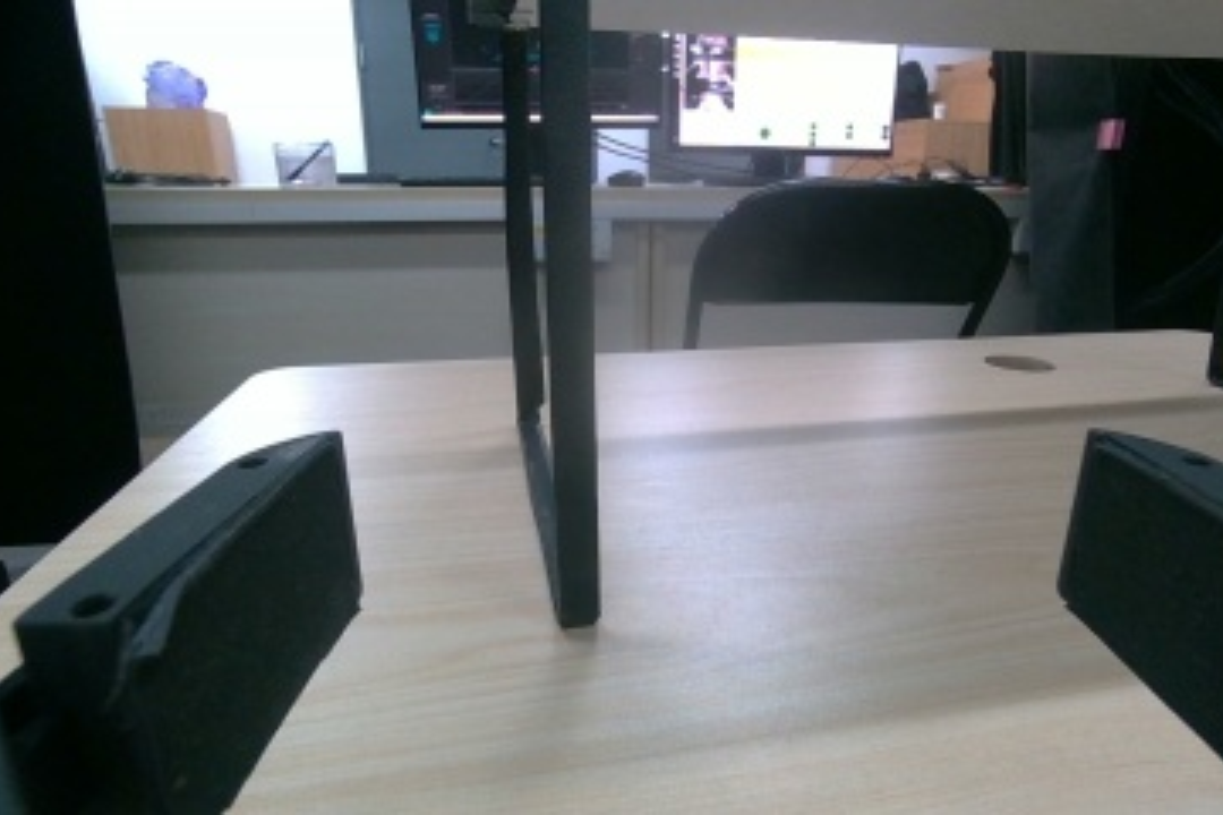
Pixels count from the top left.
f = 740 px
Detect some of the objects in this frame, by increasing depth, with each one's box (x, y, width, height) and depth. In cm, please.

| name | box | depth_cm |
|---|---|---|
| black folding chair | [683, 180, 329, 170] | 98.4 |
| pen holder cup | [275, 143, 61, 44] | 153.9 |
| computer monitor | [411, 0, 255, 129] | 171.4 |
| computer monitor | [669, 34, 231, 143] | 182.4 |
| cardboard box | [105, 109, 133, 74] | 376.6 |
| cardboard box | [934, 58, 61, 64] | 423.8 |

